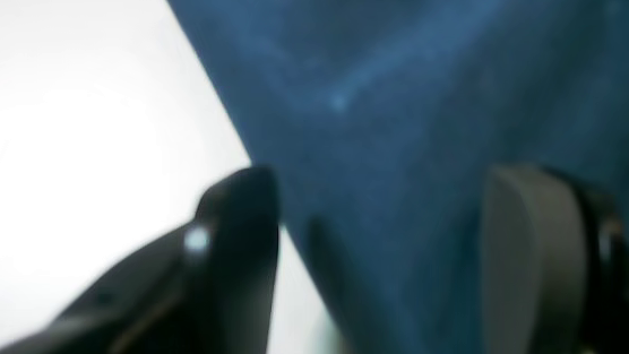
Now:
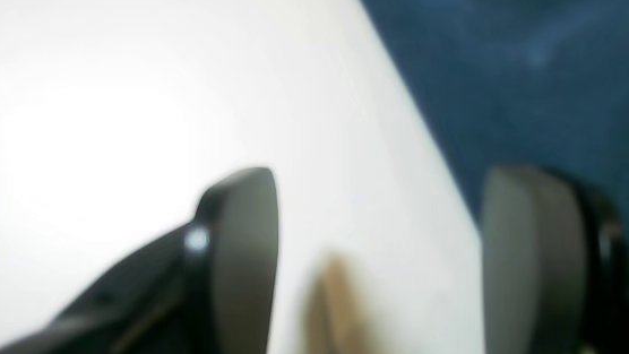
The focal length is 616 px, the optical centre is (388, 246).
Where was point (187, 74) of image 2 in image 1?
[75, 95]
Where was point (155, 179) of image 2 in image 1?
[45, 197]
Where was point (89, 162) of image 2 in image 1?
out of view
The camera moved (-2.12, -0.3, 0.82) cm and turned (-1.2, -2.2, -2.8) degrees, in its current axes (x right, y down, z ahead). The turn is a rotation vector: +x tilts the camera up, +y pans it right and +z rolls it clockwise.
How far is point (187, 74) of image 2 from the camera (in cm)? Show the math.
In image 1: (75, 95)
Lens distortion: small
With the camera's turn undone = (75, 95) rotated by (1.2, 2.2, 2.8) degrees = (110, 70)
Shift in x = 110 − 187 = -77 px
Pixels from centre = 110 − 388 = -278 px
Depth = (focal length × move right − pixels from centre × move ahead) ÷ shift = (616 × (-2.12) − (-278) × 0.82) ÷ (-77) = (-1305.92 − (-227.96)) ÷ (-77) = -1077.96 ÷ (-77) = 14.0 cm
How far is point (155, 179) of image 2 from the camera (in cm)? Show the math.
In image 1: (45, 197)
Lens distortion: small
With the camera's turn undone = (45, 197) rotated by (1.2, 2.2, 2.8) degrees = (78, 169)
Shift in x = 78 − 155 = -77 px
Pixels from centre = 78 − 388 = -310 px
Depth = (focal length × move right − pixels from centre × move ahead) ÷ shift = (616 × (-2.12) − (-310) × 0.82) ÷ (-77) = (-1305.92 − (-254.2)) ÷ (-77) = -1051.72 ÷ (-77) = 13.7 cm
